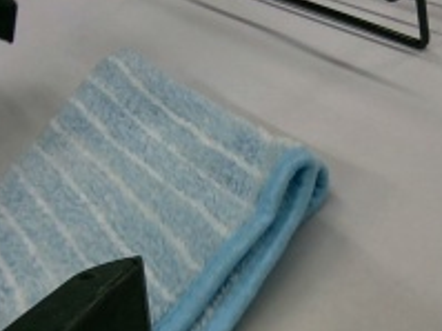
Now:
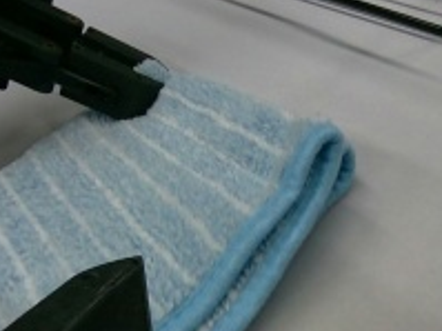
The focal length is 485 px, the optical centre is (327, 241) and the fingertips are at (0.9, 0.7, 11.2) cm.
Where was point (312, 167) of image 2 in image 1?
[286, 192]
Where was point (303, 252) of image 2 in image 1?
[276, 271]
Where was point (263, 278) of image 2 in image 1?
[238, 296]
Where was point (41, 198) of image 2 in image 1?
[27, 211]
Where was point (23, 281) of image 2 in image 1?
[13, 292]
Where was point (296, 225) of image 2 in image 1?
[270, 246]
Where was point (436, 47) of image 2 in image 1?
[410, 60]
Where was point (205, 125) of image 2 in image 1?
[187, 141]
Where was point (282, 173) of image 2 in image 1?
[259, 197]
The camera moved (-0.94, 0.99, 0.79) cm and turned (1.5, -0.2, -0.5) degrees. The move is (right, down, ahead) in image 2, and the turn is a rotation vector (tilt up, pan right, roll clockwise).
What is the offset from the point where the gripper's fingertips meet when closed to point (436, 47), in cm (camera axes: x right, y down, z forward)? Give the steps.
In image 1: (410, 60)
Lens distortion: small
With the camera's turn undone = (410, 60) rotated by (-1.5, 0.2, 0.5) degrees = (412, 75)
Disparity in y = 75 - 47 = 28 px
Pixels from centre = 75 - 241 = -166 px
Depth = (focal length · move down - pixels from centre · move ahead) / disparity = (485 · 0.99 - (-166) · 0.79) / 28 = (480.15 - (-131.14)) / 28 = 611.29 / 28 = 21.8 cm
Right of the camera = (x - centre x) · depth / focal length = (436 - 327) · 21.8 / 485 = 4.9 cm
Down from the camera = (y - centre y) · depth / focal length = (47 - 241) · 21.8 / 485 = -8.7 cm
From the fingertips = (right, down, depth) - fingertips = (4.9, -8.7, 21.8) - (0.9, 0.7, 11.2) = (4.0, -9.4, 10.6) cm
Would the fingertips close on that exact spot? no
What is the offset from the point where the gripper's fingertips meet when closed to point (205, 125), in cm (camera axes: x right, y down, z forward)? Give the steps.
In image 1: (187, 141)
Lens distortion: small
With the camera's turn undone = (187, 141) rotated by (-1.5, 0.2, 0.5) degrees = (190, 153)
Disparity in y = 153 - 125 = 28 px
Pixels from centre = 153 - 241 = -88 px
Depth = (focal length · move down - pixels from centre · move ahead) / disparity = (485 · 0.99 - (-88) · 0.79) / 28 = (480.15 - (-69.52)) / 28 = 549.67 / 28 = 19.6 cm
Right of the camera = (x - centre x) · depth / focal length = (205 - 327) · 19.6 / 485 = -4.9 cm
Down from the camera = (y - centre y) · depth / focal length = (125 - 241) · 19.6 / 485 = -4.7 cm
From the fingertips = (right, down, depth) - fingertips = (-4.9, -4.7, 19.6) - (0.9, 0.7, 11.2) = (-5.8, -5.4, 8.4) cm
Would the fingertips close on that exact spot? no
